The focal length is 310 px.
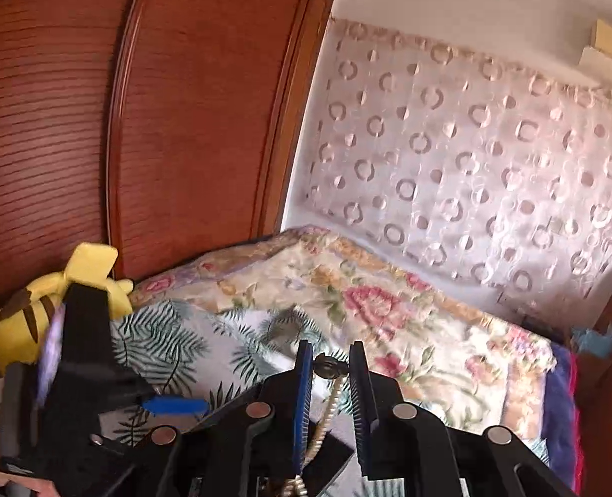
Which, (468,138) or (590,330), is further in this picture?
(468,138)

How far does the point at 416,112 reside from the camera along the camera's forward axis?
175.1 centimetres

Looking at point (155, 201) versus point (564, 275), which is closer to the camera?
point (155, 201)

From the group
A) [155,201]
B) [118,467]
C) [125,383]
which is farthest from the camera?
[155,201]

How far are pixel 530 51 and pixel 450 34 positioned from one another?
53.2 centimetres

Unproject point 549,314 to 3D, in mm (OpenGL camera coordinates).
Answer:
(1565, -391, -1496)

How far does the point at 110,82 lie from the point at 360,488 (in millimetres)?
1024

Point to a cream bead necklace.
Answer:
[320,430]

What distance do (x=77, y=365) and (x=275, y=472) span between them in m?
0.09

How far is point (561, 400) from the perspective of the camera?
0.70 m

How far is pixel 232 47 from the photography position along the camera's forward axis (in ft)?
2.92

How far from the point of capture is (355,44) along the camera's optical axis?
1.83 meters

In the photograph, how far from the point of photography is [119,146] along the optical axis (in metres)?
0.73

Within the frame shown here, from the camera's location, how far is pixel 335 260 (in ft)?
4.38

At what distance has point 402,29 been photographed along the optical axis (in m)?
1.62

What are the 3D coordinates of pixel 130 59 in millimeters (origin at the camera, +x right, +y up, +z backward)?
(-488, 525, -627)

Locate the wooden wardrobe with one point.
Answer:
(81, 137)

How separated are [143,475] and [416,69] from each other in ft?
7.06

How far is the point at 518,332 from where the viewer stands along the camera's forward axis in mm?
1055

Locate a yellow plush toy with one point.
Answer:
[51, 308]
